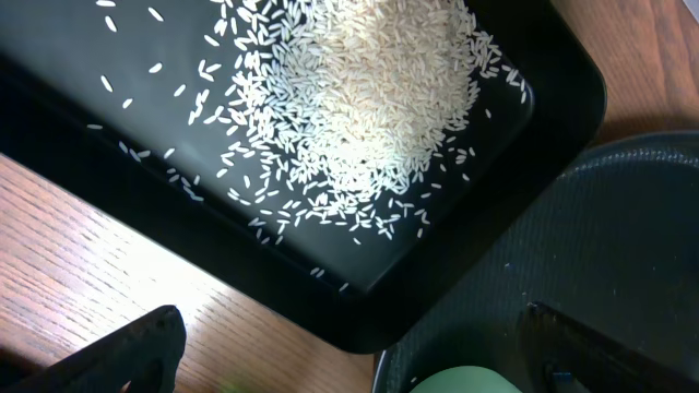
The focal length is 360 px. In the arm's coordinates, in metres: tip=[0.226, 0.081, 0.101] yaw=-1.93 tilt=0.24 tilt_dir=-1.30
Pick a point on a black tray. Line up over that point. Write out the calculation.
Black tray: pixel (61, 49)
Where the gripper would land: (311, 197)
Error right in the picture ≈ -0.108 m
Error up in the picture ≈ 0.075 m
Picture right, in the arm's axes = (cos(yaw), sin(yaw)) = (cos(-1.93), sin(-1.93)) = (-0.352, -0.936)
Picture up, in the arm's axes = (-sin(yaw), cos(yaw)) = (0.936, -0.352)
Move = error right × picture right + error up × picture up = -0.108 × (-0.352, -0.936) + 0.075 × (0.936, -0.352) = (0.108, 0.075) m
New position = tip + move = (0.226, 0.081) + (0.108, 0.075) = (0.334, 0.156) m
Length of the move = √(0.108² + 0.075²) = 0.131 m
Lined up before the move (within 0.02 m)? 0.131 ≥ 0.02, so no
